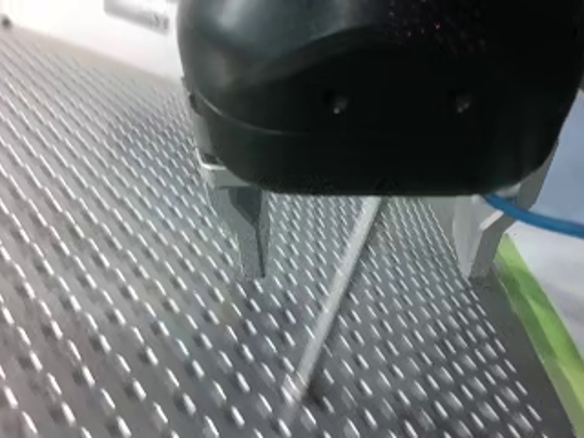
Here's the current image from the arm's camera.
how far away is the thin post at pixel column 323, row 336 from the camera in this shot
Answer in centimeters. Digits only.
24.2
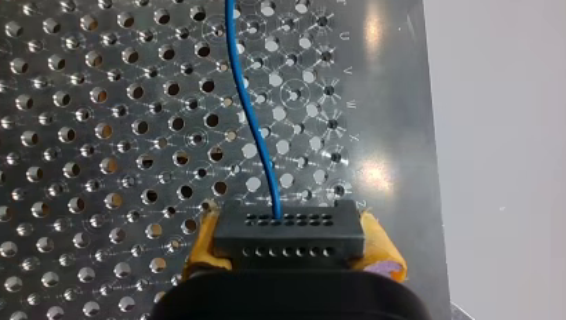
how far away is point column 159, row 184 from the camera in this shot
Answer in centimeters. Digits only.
23.8
